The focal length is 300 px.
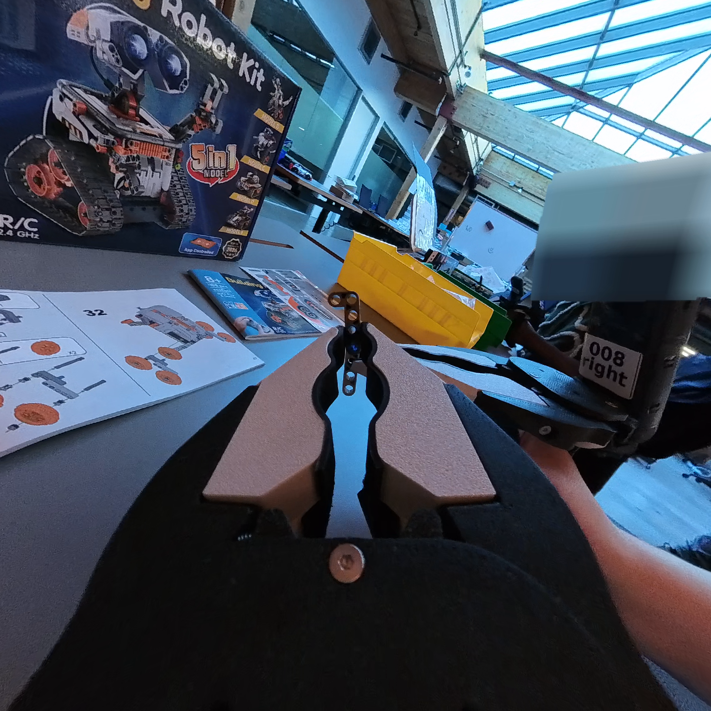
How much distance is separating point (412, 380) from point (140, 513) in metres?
0.077

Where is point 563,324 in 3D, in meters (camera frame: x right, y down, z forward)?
(0.754, -0.114, 1.084)

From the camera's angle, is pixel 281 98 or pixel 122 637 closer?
pixel 122 637

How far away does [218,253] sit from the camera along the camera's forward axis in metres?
0.397

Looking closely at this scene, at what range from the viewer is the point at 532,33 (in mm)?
4840

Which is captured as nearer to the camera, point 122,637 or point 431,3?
point 122,637

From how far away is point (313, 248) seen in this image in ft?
2.472

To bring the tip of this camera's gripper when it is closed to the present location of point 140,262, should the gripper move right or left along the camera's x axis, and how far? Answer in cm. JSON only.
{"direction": "left", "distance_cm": 22.0}

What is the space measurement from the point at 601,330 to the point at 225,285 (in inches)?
13.63

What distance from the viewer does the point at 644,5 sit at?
3.988 m

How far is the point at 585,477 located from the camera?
0.941 m

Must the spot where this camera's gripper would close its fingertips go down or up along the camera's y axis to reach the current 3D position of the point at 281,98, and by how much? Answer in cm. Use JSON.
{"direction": "up", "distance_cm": 27.2}

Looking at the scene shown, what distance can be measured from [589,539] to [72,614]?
0.249 m

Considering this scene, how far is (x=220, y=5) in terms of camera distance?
2202 millimetres

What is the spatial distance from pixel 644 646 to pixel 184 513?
0.269 meters

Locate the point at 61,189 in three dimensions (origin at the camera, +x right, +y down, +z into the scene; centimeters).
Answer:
(-23.6, -13.3, 23.9)

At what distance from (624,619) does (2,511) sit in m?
0.313

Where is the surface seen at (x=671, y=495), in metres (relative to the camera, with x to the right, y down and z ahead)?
(3.097, 1.372, 2.919)

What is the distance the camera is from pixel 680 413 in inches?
36.06

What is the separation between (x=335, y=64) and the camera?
477.3 cm

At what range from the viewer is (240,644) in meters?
0.042

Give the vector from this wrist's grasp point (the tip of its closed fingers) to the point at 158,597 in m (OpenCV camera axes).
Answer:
(-0.030, 0.052, -0.106)

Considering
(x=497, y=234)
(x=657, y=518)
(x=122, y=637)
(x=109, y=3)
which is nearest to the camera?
(x=122, y=637)

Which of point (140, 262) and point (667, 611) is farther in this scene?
point (140, 262)

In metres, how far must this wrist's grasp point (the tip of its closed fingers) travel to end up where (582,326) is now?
1.040

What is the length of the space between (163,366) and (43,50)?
215 millimetres

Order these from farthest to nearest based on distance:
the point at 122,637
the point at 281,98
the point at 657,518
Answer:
the point at 657,518, the point at 281,98, the point at 122,637
